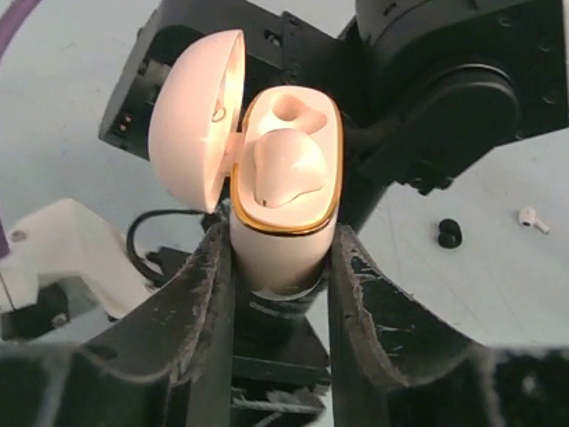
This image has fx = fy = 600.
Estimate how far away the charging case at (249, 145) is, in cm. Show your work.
True size ~ 4.9 cm
Opposite edges: (175, 61), (331, 237)
Apparent size = sqrt((331 - 175)**2 + (237 - 61)**2) = 235 px
Depth = focal length * true size / apparent size = 600 * 4.9 / 235 = 12.5 cm
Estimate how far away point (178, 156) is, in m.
0.112
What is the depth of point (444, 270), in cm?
48.4
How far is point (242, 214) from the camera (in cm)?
11.7
